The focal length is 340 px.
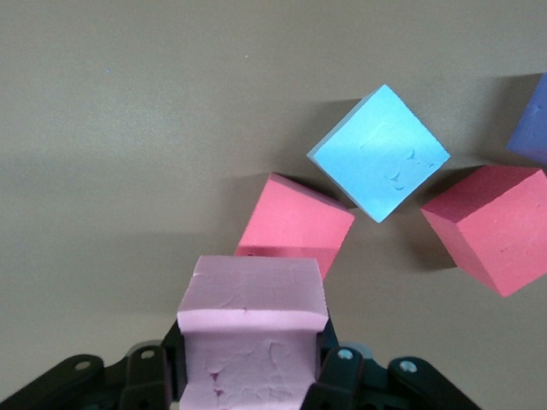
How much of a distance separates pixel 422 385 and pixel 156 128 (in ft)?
0.80

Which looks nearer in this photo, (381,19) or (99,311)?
(381,19)

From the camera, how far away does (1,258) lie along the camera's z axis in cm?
28.8

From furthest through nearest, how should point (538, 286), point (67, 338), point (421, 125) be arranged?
point (67, 338)
point (538, 286)
point (421, 125)

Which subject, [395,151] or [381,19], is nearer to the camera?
[395,151]

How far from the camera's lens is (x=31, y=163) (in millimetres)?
273

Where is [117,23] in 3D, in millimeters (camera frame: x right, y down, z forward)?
(-117, -136, 254)

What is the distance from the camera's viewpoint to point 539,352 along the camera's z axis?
0.941 feet

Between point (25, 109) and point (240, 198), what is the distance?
0.18 metres

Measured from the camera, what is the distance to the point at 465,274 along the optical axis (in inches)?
10.94

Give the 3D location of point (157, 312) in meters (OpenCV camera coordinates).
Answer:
(-0.100, 0.093, 0.292)

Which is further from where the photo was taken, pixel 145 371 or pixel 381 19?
pixel 381 19

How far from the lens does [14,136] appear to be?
10.64 inches

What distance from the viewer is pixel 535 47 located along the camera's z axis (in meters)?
0.25

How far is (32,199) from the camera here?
0.28 meters

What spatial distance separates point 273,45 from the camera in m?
0.25

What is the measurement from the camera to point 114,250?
283 millimetres

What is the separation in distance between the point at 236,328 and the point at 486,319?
0.25m

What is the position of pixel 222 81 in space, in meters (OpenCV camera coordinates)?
(-0.039, -0.094, 0.259)

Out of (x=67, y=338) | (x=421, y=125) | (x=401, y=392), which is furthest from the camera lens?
(x=67, y=338)

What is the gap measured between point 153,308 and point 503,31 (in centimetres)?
35.0

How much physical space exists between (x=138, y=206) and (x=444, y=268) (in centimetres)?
25.6

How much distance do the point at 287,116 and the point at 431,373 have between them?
20.3cm
